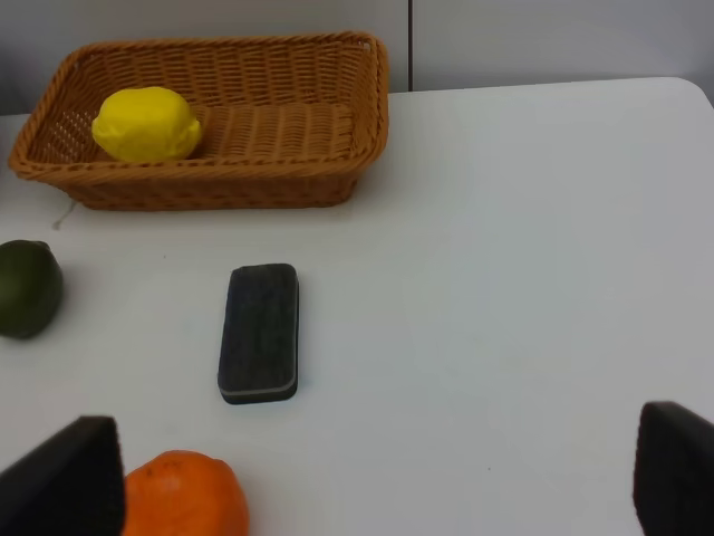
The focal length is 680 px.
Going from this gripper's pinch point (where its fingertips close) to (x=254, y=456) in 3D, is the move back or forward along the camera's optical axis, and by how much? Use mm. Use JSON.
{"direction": "forward", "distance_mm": 290}

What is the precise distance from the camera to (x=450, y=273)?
0.503 m

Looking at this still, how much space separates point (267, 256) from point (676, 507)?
43.7 centimetres

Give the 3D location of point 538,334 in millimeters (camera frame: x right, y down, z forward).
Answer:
(121, 44, 462)

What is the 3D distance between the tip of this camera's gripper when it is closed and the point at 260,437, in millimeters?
314

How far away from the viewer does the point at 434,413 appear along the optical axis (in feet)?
1.391

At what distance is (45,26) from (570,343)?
55.0cm

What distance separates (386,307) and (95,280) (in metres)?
0.220

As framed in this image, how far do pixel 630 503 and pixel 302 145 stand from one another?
39.2cm

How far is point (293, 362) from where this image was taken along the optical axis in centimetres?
43.5

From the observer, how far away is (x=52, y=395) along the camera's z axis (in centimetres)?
44.6

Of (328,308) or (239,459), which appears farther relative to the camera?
(328,308)

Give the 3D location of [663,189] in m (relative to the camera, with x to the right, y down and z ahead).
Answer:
(0.245, -0.065, 0.554)

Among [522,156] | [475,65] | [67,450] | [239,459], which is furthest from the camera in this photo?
[475,65]

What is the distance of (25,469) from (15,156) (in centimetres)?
48.7

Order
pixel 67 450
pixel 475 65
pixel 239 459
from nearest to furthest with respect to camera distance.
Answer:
1. pixel 67 450
2. pixel 239 459
3. pixel 475 65

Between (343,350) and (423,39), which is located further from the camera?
(423,39)

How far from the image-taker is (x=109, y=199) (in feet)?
1.775

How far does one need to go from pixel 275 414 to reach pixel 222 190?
18.9 centimetres

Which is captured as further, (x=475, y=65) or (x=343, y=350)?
(x=475, y=65)

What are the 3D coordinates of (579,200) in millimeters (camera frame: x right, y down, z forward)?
(177, -56, 550)

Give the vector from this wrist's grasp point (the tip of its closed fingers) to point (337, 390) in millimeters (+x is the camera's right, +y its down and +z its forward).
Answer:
(-17, 48, 318)

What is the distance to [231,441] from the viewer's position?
418mm

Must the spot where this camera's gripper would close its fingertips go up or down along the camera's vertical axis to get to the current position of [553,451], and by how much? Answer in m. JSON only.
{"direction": "down", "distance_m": 0.077}

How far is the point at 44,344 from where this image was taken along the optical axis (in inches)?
18.67

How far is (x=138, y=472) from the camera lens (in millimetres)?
354

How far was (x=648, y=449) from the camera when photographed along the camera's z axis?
4.47 inches
